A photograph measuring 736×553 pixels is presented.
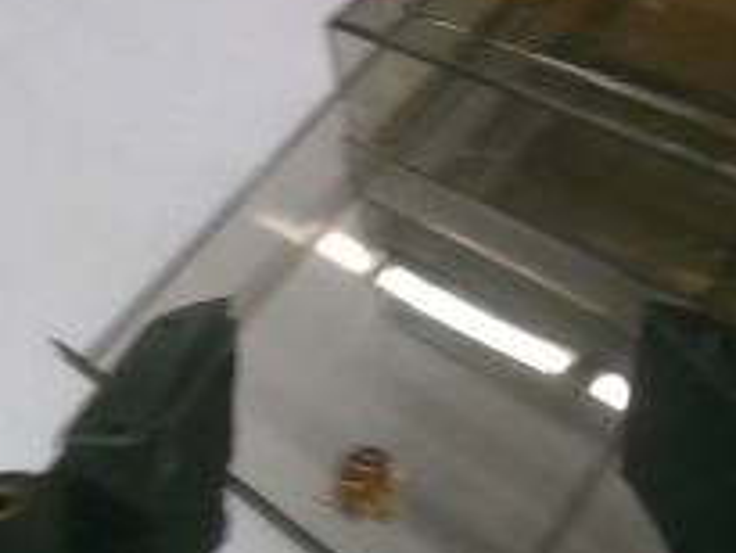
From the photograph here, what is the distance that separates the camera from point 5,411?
233 millimetres

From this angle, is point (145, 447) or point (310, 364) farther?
point (310, 364)

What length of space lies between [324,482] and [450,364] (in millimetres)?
49

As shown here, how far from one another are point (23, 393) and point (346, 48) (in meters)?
0.15

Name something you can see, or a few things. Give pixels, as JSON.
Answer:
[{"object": "small gold knob", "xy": [368, 482]}]

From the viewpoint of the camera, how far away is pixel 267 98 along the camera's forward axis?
0.30 meters

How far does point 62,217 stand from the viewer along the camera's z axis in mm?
277

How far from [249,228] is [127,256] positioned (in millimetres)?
42

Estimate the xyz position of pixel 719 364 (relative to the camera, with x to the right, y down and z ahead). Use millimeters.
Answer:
(37, 9, 83)

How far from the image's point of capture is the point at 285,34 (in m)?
0.32

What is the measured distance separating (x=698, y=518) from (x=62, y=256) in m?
0.23

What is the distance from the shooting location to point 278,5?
0.33m

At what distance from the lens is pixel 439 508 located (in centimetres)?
19.9

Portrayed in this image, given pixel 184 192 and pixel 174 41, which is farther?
pixel 174 41

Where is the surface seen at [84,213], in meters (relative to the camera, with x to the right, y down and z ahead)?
(-0.101, -0.022, 0.276)

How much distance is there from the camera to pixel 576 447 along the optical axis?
0.20 metres

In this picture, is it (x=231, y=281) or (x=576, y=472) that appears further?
(x=231, y=281)

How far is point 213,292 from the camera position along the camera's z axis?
0.25 m
